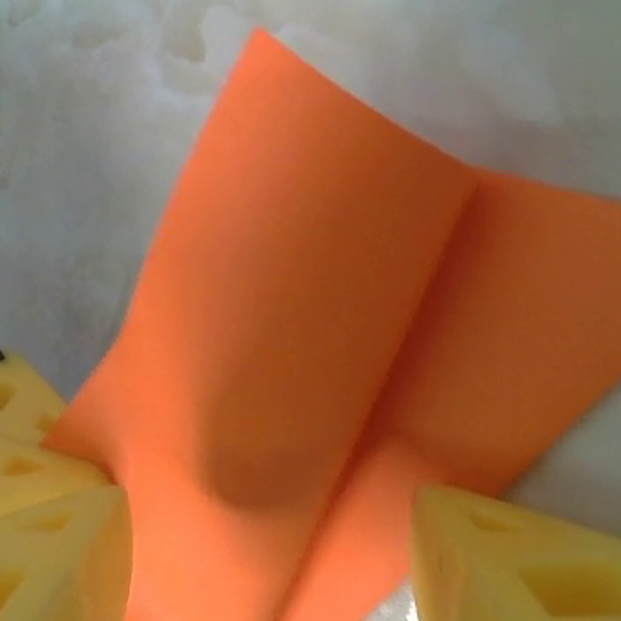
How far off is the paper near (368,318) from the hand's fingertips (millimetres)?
30
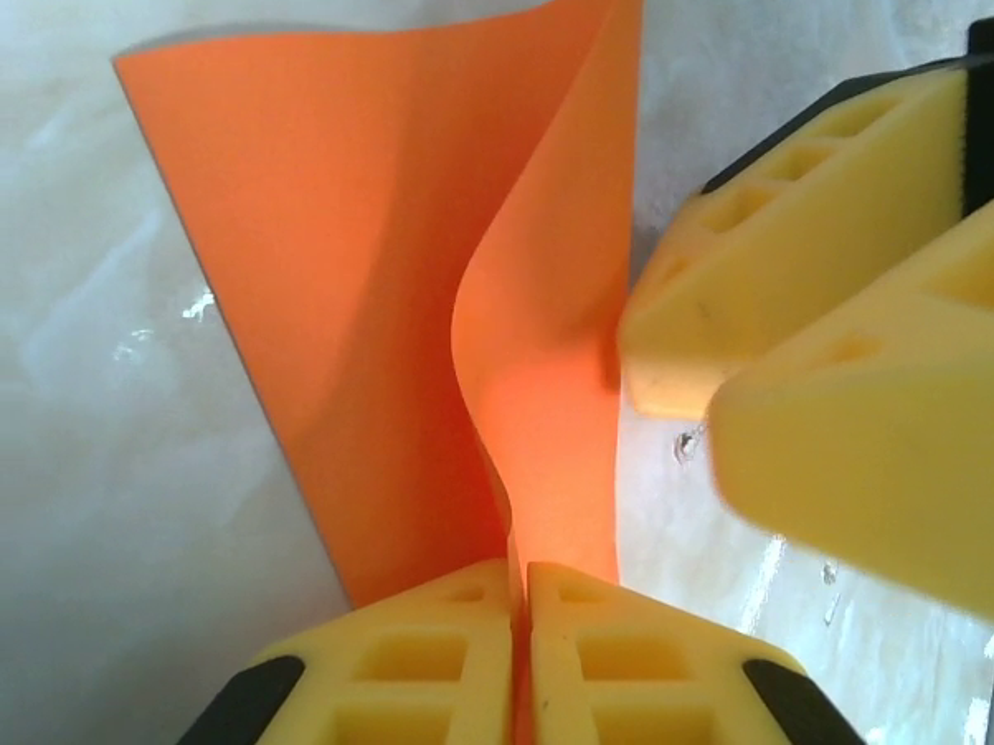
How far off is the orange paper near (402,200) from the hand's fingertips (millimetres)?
58
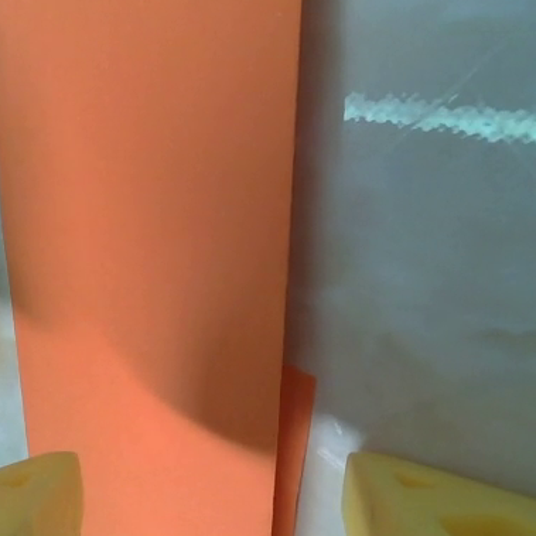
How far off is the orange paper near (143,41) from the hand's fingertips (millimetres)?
77
